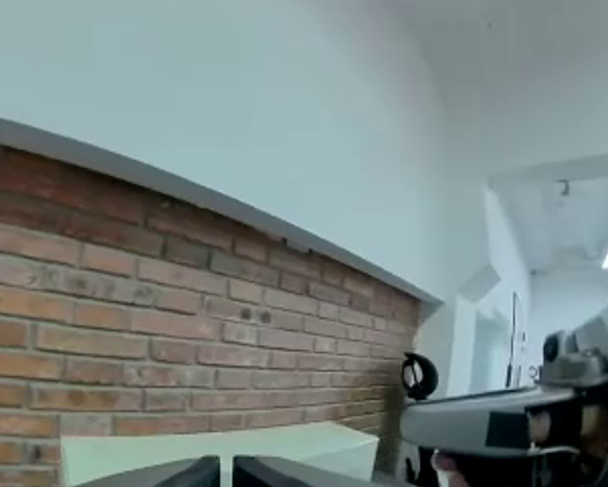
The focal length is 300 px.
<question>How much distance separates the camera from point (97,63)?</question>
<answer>approximately 0.447 m</answer>
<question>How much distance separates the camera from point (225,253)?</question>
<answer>approximately 0.760 m</answer>
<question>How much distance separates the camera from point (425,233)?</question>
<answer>approximately 1.368 m</answer>
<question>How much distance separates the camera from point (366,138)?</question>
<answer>approximately 1.072 m</answer>
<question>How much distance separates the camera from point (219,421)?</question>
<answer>approximately 0.661 m</answer>
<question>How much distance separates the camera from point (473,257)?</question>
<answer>approximately 1.559 m</answer>
